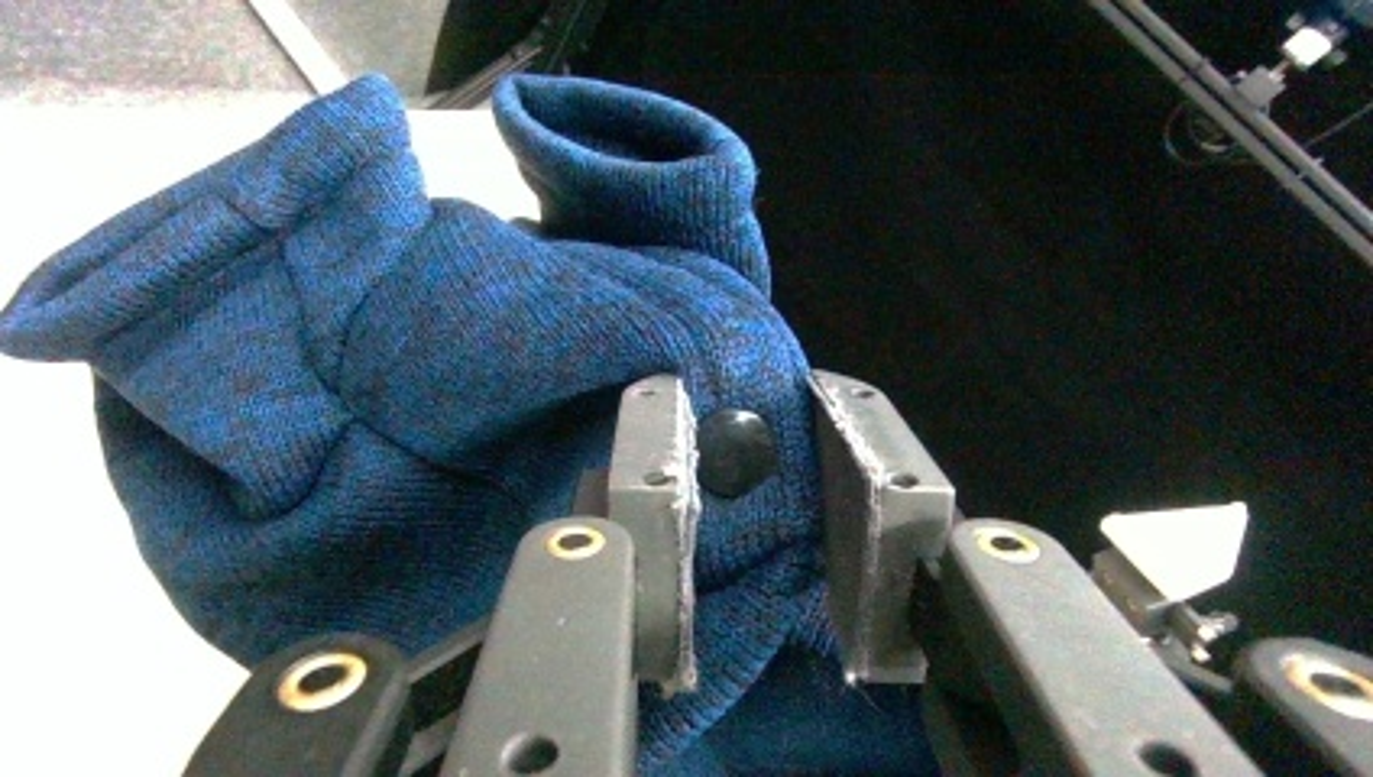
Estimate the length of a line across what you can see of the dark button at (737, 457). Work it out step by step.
Actual size ≈ 1.3 cm
Edge pixels: (734, 409), (740, 496)
Apparent size = √((740 − 734)² + (496 − 409)²) = 87 px
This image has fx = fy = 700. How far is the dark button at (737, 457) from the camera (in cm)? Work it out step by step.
Distance from the camera = focal length × actual size ÷ apparent size = 700 × 1.3 ÷ 87 = 10.5 cm
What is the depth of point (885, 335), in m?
1.391
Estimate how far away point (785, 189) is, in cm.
140.2
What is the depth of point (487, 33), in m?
1.409
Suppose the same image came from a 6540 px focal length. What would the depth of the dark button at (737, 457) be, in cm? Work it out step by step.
Distance from the camera = focal length × actual size ÷ apparent size = 6540 × 1.3 ÷ 87 = 97.7 cm
